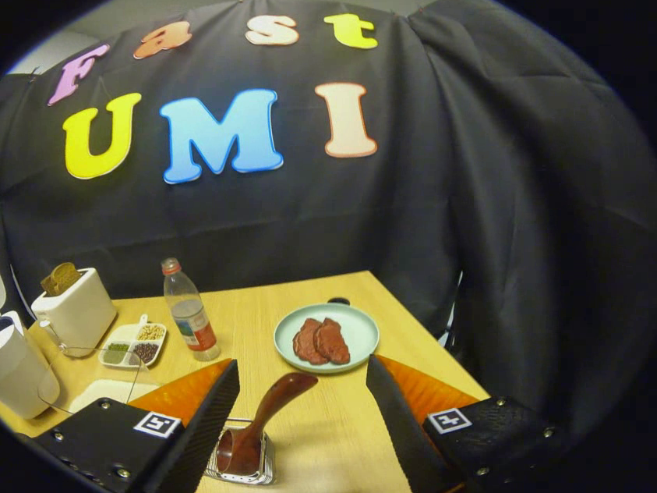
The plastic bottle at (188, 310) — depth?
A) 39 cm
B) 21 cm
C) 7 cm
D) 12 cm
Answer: A) 39 cm
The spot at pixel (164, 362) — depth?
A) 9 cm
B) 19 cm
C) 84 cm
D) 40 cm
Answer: D) 40 cm
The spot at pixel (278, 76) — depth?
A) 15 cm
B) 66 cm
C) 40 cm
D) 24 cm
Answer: B) 66 cm
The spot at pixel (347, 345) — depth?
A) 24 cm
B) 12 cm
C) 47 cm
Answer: C) 47 cm
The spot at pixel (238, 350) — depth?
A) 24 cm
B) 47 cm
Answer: B) 47 cm
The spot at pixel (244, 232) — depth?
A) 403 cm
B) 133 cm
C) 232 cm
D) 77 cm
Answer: D) 77 cm
